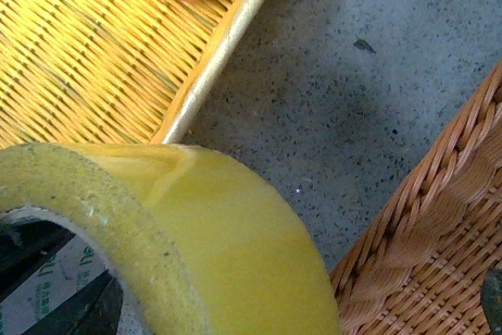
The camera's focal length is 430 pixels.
Question: How far is the tape at [226, 253] from the end effector fingertips? Use mm. Reply in plain English.
Answer: Around 21 millimetres, I'd say.

